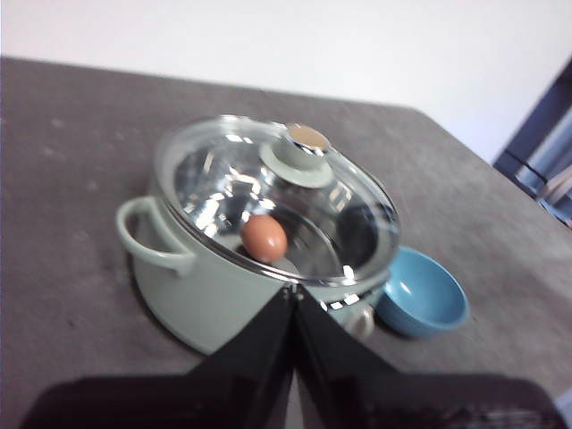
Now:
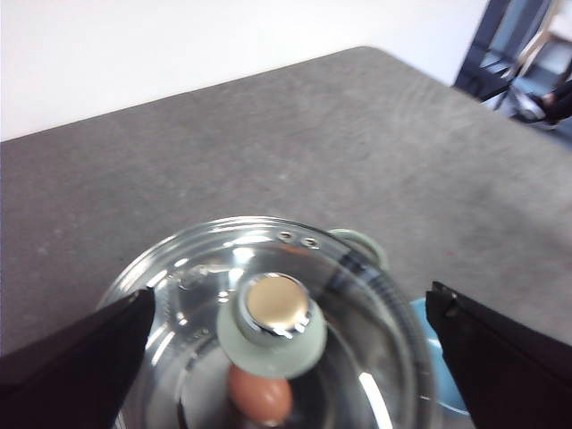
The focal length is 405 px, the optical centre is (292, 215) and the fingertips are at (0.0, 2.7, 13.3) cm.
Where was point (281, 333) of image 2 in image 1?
[305, 149]
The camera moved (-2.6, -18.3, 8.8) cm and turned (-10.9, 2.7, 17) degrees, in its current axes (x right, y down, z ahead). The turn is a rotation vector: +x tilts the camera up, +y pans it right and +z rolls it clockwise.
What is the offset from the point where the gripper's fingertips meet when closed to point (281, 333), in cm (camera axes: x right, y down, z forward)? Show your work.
Match in image 1: (305, 149)
Lens distortion: small
Without the rotation = (305, 149) rotated by (10.9, -2.7, -17) degrees = (254, 69)
Disparity in y = 69 - 333 = -264 px
Pixels from centre = 69 - 215 = -146 px
Depth = (focal length * move down - pixels from centre * move ahead) / disparity = (405 * (-18.3) - (-146) * 8.8) / (-264) = (-7411.5 - (-1284.8)) / (-264) = -6126.7 / (-264) = 23.2 cm
Right of the camera = (x - centre x) * depth / focal length = (281 - 292) * 23.2 / 405 = -0.6 cm
Down from the camera = (y - centre y) * depth / focal length = (333 - 215) * 23.2 / 405 = 6.8 cm
From the fingertips = (right, down, depth) - fingertips = (-0.6, 6.8, 23.2) - (0.0, 2.7, 13.3) = (-0.6, 4.1, 9.9) cm
Between the fingers? no
